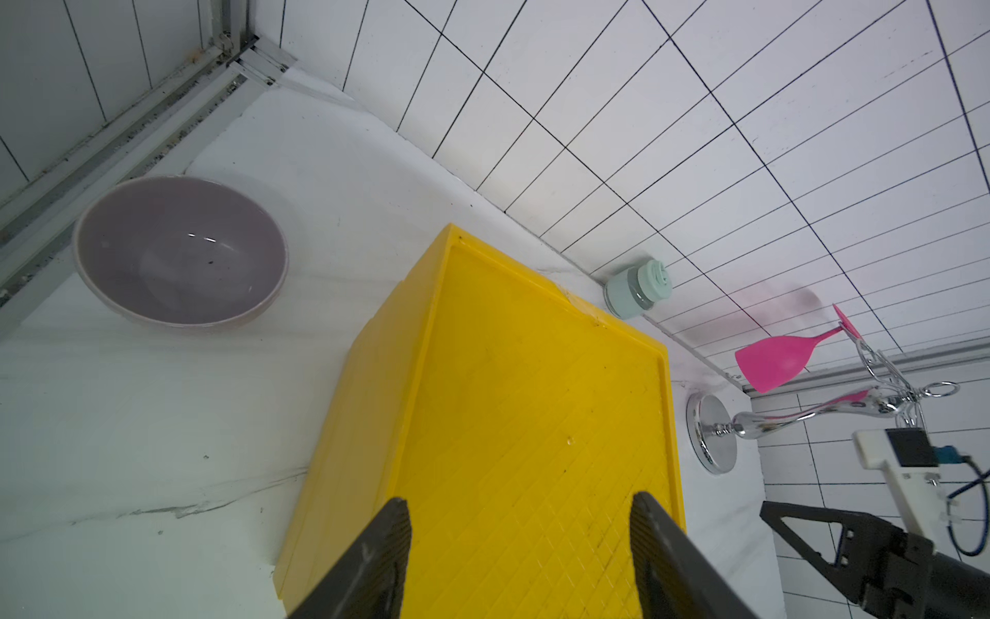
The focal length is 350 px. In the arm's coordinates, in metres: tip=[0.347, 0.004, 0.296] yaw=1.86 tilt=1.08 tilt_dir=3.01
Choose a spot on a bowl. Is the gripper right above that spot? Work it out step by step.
Bowl: pixel (180, 250)
Where the gripper would land: (419, 504)
Error right in the image ≈ -0.140 m
Error up in the image ≈ 0.173 m
Image right, in the arm's axes = (cos(yaw), sin(yaw)) = (cos(1.86), sin(1.86)) = (-0.285, 0.958)
Image up, in the arm's axes = (-sin(yaw), cos(yaw)) = (-0.958, -0.285)
Move = error right × image right + error up × image up = -0.140 × (-0.285, 0.958) + 0.173 × (-0.958, -0.285) = (-0.126, -0.183) m
Target = tip + move = (0.347, 0.004) + (-0.126, -0.183) = (0.221, -0.179) m
Length of the move = √((-0.126)² + (-0.183)²) = 0.222 m
Lined up (within 0.02 m)? 0.222 ≥ 0.02, so no
